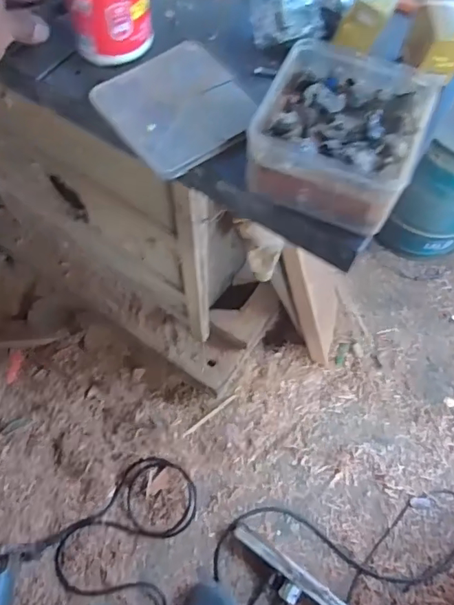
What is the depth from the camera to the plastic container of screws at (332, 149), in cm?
35.7
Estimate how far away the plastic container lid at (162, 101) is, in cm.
39.0
